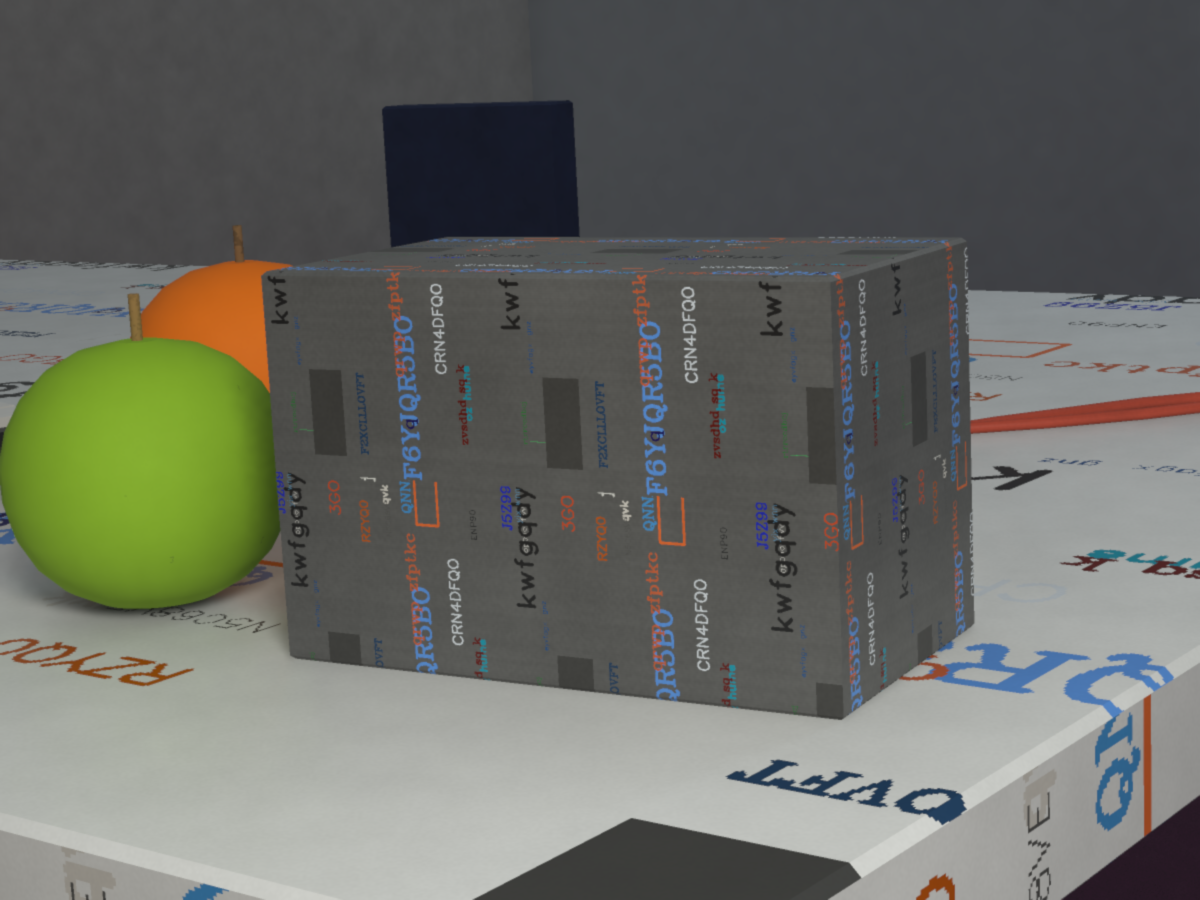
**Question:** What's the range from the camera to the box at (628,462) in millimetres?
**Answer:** Around 407 millimeters.

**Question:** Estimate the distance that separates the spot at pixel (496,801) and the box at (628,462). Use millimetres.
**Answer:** Around 73 millimeters.

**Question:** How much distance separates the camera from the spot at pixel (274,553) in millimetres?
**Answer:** Around 549 millimeters.

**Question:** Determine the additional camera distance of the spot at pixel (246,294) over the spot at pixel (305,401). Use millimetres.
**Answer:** Around 169 millimeters.

